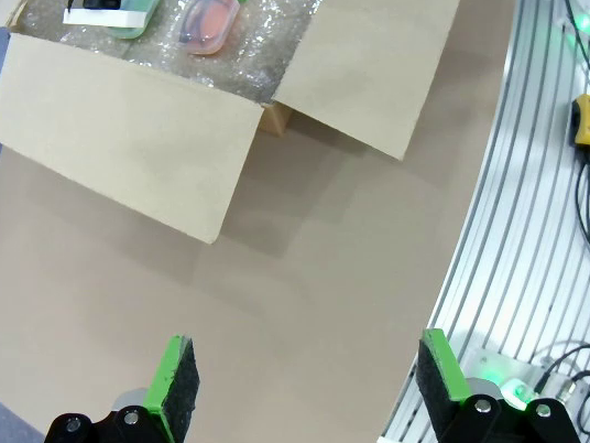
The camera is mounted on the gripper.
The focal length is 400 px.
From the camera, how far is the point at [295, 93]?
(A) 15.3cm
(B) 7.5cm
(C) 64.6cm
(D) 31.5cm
(D)

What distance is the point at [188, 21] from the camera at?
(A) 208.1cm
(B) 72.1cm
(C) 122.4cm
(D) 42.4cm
(D)

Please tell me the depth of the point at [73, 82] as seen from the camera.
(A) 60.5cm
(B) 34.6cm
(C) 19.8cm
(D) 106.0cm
(B)

